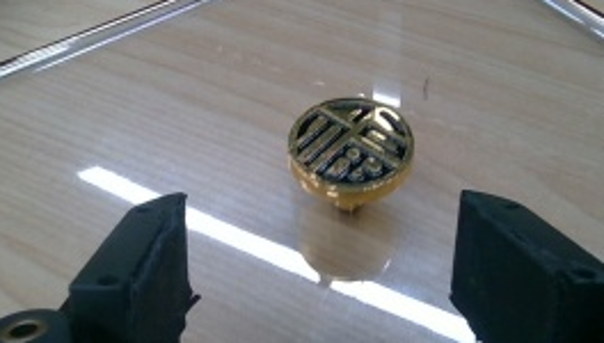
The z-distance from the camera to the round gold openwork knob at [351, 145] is 5.1 inches.
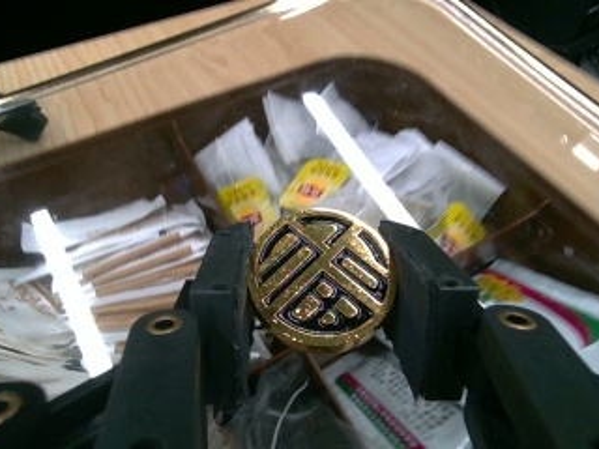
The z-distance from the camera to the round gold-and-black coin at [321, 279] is 3.6 inches.
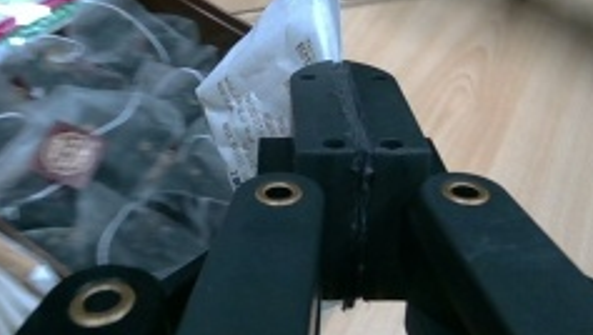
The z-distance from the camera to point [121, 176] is 7.6 inches.
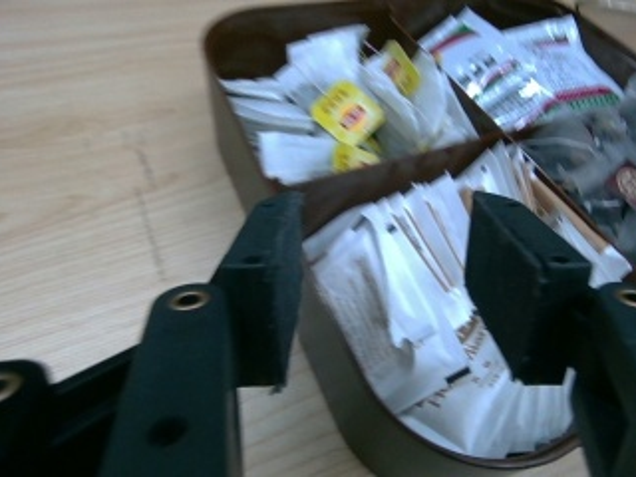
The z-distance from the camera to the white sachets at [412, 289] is 6.6 inches.
